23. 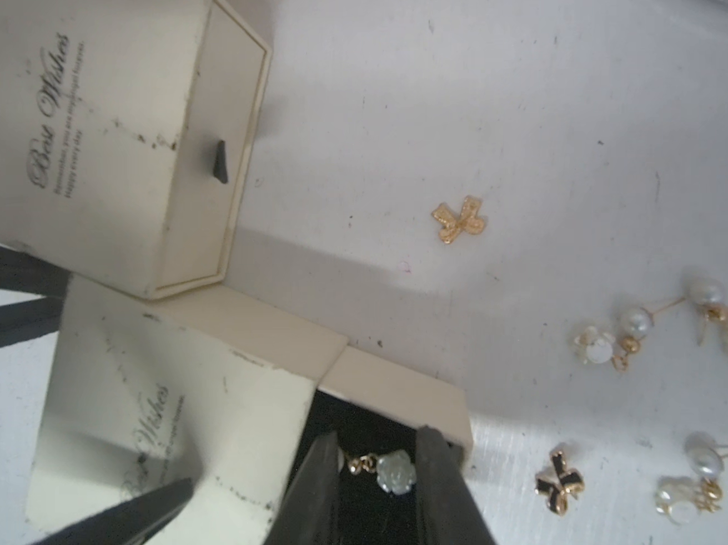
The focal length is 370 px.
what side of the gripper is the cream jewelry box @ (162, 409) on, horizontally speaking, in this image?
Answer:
left
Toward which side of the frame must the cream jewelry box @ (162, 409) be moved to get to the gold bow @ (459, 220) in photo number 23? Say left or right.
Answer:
right
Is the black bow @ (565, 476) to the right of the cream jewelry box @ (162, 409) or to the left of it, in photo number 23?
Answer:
right
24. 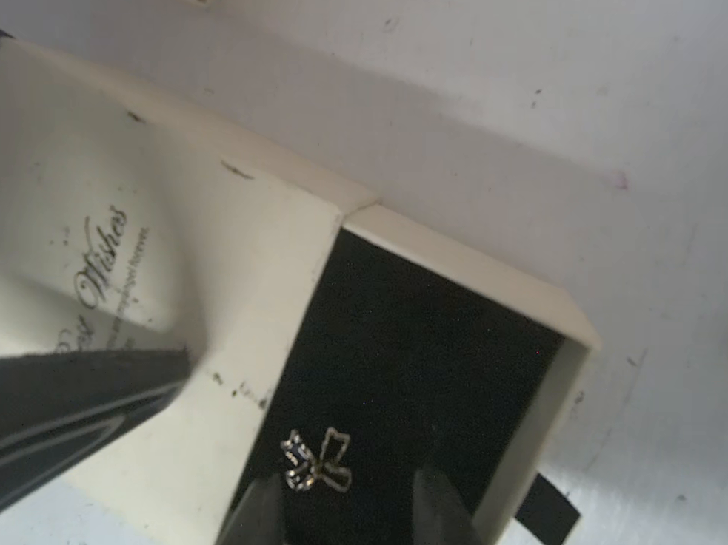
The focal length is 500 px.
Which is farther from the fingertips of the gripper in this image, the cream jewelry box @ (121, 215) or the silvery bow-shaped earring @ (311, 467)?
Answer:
the cream jewelry box
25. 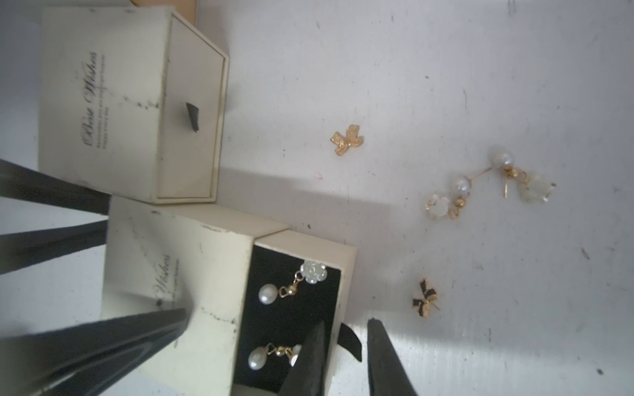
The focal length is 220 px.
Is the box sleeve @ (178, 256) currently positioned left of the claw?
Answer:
yes
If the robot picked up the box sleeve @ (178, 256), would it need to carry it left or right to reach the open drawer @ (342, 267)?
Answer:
right
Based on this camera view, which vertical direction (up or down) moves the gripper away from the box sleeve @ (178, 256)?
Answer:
down
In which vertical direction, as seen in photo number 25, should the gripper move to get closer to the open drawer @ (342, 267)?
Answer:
up
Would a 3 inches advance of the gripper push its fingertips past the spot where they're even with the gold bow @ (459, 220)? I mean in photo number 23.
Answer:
yes
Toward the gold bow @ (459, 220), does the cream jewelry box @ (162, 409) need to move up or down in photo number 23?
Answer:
up
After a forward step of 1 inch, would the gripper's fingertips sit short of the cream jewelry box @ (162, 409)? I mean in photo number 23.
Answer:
no
